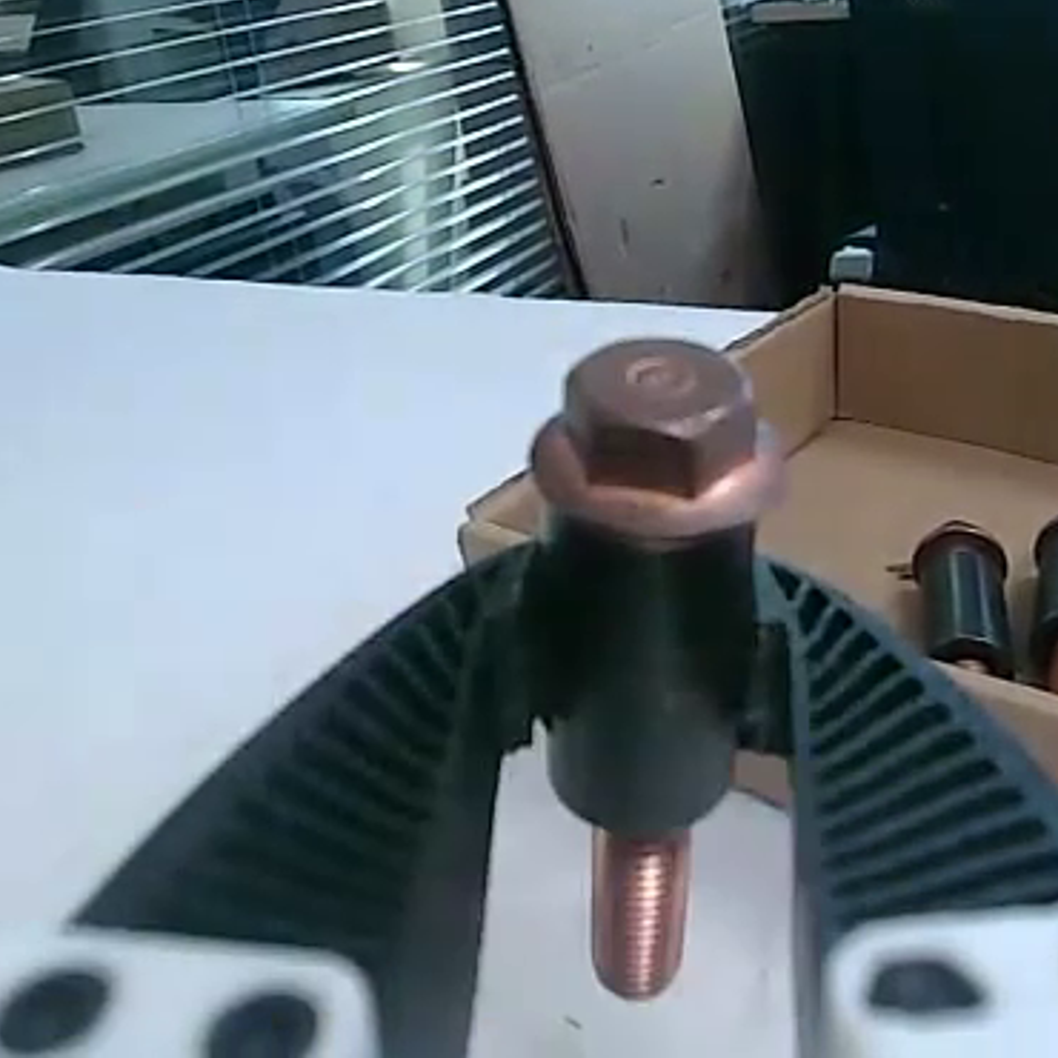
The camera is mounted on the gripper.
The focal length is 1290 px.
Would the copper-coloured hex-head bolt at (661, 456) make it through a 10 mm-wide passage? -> No
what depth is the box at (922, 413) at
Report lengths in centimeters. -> 37.4 cm
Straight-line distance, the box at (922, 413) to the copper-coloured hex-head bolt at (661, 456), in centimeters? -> 27.2 cm
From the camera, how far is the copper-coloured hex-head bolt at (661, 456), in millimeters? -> 110 mm
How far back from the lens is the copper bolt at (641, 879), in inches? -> 5.3 in
